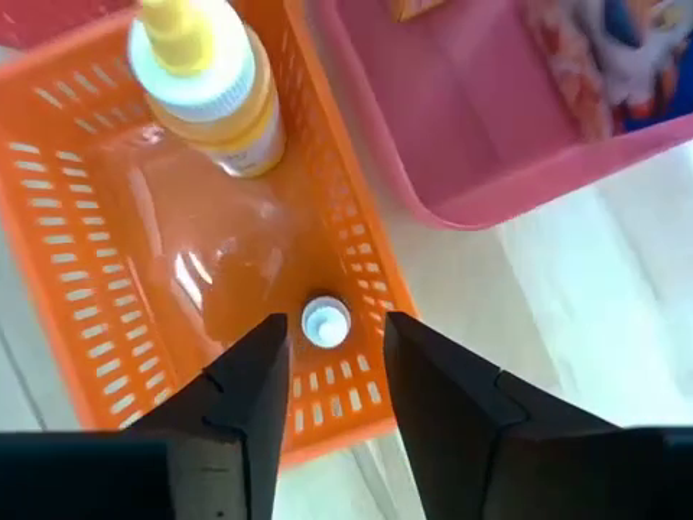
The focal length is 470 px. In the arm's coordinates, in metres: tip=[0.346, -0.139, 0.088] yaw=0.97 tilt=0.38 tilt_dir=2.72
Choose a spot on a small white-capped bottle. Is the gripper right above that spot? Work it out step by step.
Small white-capped bottle: at (327, 321)
Spot straight below the gripper: (345, 316)
Offset right in the image ≈ -0.006 m
Offset up in the image ≈ -0.002 m
Image right, in the arm's axes = (cos(yaw), sin(yaw)) = (cos(0.97), sin(0.97)) = (0.565, 0.825)
Image up, in the arm's axes = (-sin(yaw), cos(yaw)) = (-0.825, 0.565)
Move = offset right × image right + offset up × image up = -0.006 × (0.565, 0.825) + (-0.002) × (-0.825, 0.565) = (-0.002, -0.006) m
Target = tip + move = (0.346, -0.139) + (-0.002, -0.006) = (0.344, -0.145) m
Length of the move = √((-0.002)² + (-0.006)²) = 0.006 m
Lined up (within 0.02 m)? 0.006 < 0.02, so yes
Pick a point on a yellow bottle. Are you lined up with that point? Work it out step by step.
Yellow bottle: at (201, 75)
Spot straight below the gripper: (345, 316)
Offset right in the image ≈ -0.033 m
Offset up in the image ≈ 0.061 m
Image right, in the arm's axes = (cos(yaw), sin(yaw)) = (cos(0.97), sin(0.97)) = (0.565, 0.825)
Image up, in the arm's axes = (-sin(yaw), cos(yaw)) = (-0.825, 0.565)
Move = offset right × image right + offset up × image up = -0.033 × (0.565, 0.825) + 0.061 × (-0.825, 0.565) = (-0.069, 0.007) m
Target = tip + move = (0.346, -0.139) + (-0.069, 0.007) = (0.277, -0.132) m
Length of the move = √((-0.069)² + 0.007²) = 0.069 m
Lined up (within 0.02 m)? 0.069 ≥ 0.02, so no
